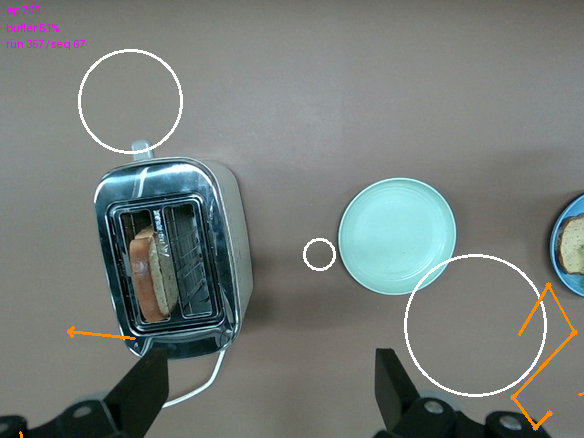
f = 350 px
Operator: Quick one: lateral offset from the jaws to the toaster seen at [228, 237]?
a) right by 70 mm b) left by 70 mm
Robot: b
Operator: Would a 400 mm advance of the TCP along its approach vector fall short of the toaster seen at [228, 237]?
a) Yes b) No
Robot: b
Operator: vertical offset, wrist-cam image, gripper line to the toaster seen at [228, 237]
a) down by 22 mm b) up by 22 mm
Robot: b
